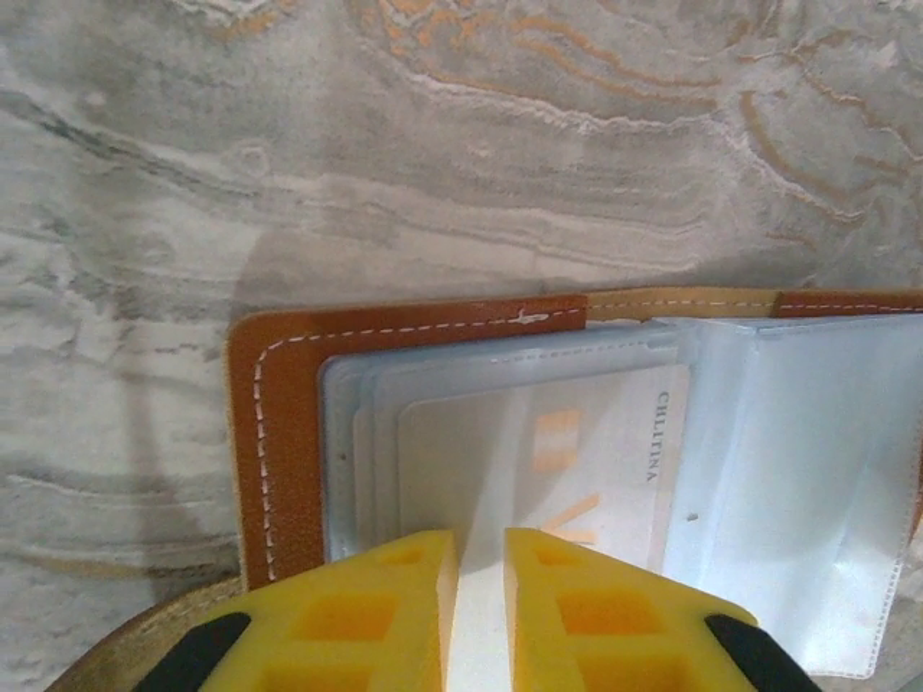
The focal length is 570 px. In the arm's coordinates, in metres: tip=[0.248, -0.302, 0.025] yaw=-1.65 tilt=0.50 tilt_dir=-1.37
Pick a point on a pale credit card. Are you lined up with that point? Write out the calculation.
Pale credit card: at (528, 460)
Going straight down, the gripper lands at: (471, 552)
Offset right in the picture ≈ 0.010 m
Offset up in the picture ≈ 0.015 m
Picture right, in the arm's axes = (cos(yaw), sin(yaw)) = (cos(-1.65), sin(-1.65)) = (-0.079, -0.997)
Picture up, in the arm's axes = (-sin(yaw), cos(yaw)) = (0.997, -0.079)
Move = offset right × picture right + offset up × picture up = 0.010 × (-0.079, -0.997) + 0.015 × (0.997, -0.079) = (0.014, -0.011) m
Target = tip + move = (0.248, -0.302) + (0.014, -0.011) = (0.262, -0.313) m
Length of the move = √(0.014² + (-0.011)²) = 0.018 m
Lined up (within 0.02 m)? 0.018 < 0.02, so yes
